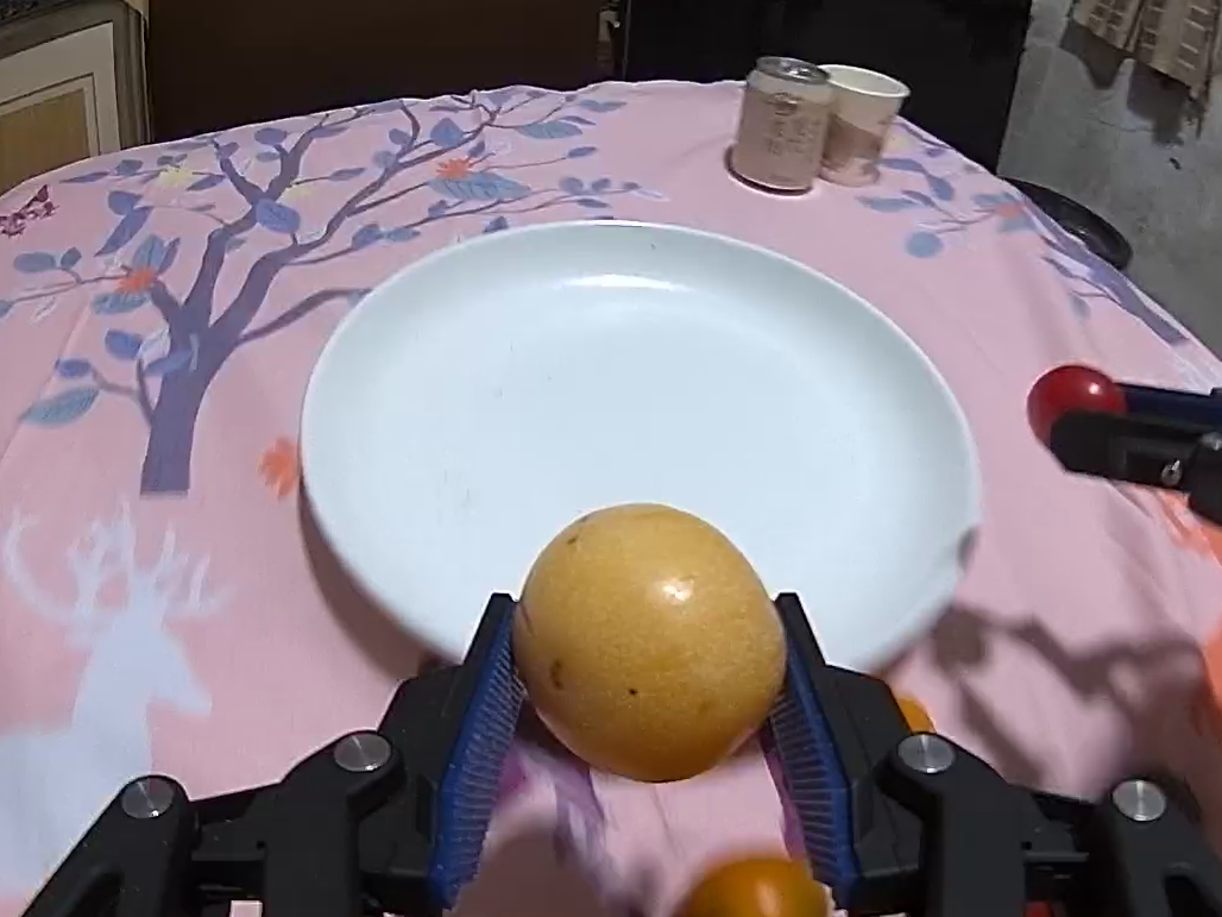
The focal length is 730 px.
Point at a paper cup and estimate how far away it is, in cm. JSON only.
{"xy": [861, 123], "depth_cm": 49.8}
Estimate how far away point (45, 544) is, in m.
0.211
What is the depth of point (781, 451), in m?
0.298
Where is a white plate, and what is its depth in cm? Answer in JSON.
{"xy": [641, 414], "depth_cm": 30.4}
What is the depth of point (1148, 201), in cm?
129.4
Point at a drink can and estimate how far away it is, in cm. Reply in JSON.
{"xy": [780, 125], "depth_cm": 47.4}
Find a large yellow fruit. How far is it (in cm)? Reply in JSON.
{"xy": [649, 640], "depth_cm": 9.6}
